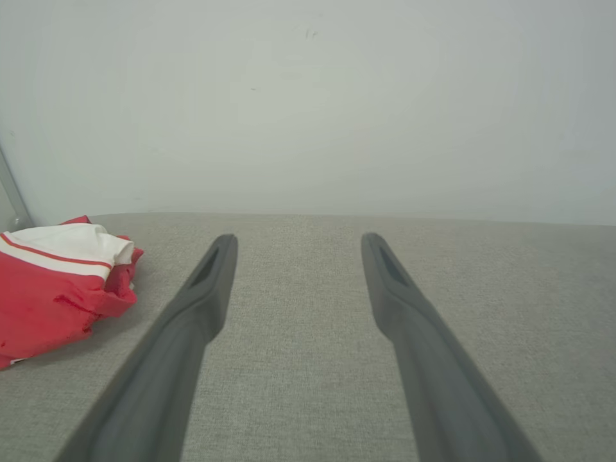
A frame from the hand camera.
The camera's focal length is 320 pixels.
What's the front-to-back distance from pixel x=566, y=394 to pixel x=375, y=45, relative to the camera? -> Pixel x=375, y=45 is farther by 316 mm.
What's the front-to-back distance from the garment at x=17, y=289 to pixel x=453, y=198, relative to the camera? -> Pixel x=453, y=198 is farther by 427 mm.
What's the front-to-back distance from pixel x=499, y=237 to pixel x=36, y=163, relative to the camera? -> Pixel x=36, y=163 is farther by 248 mm.
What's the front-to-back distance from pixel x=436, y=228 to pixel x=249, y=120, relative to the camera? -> Pixel x=249, y=120 is farther by 166 mm.
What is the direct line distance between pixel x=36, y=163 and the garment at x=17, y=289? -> Best guess: 590 mm.
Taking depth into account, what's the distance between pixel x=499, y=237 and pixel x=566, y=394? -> I get 239 mm.
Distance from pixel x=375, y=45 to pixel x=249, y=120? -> Best guess: 267 mm.
